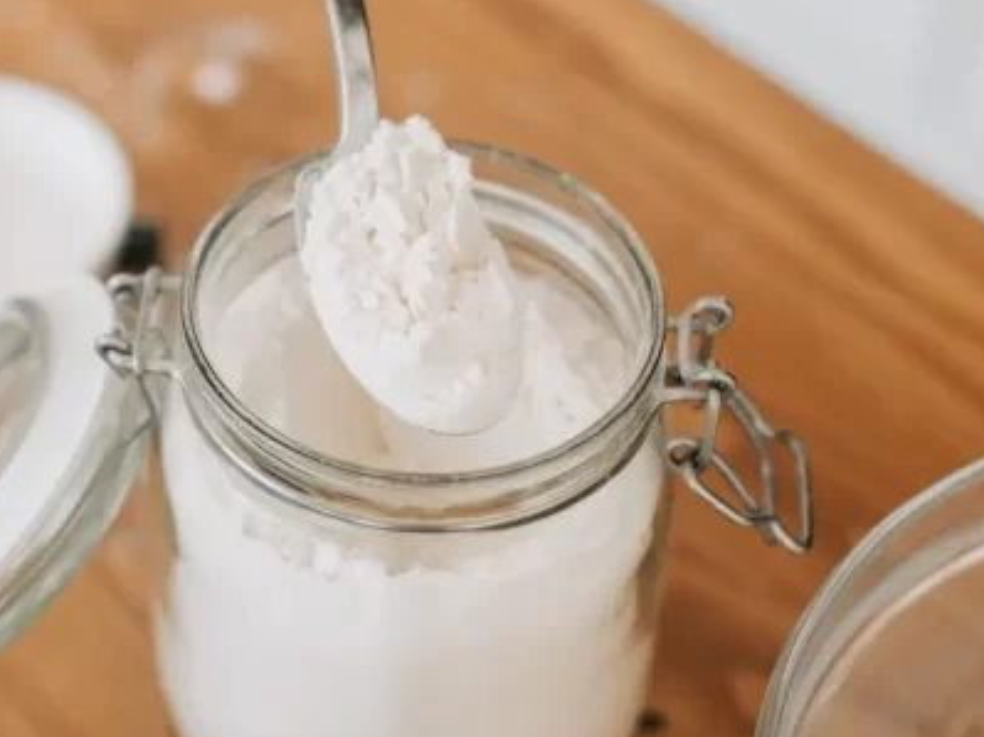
Side to side, the width of the jar rim at pixel 472,476 is about 84mm.
The vector from the jar rim at pixel 472,476 to the metal wire clasp at pixel 750,420 has a length of 66mm.
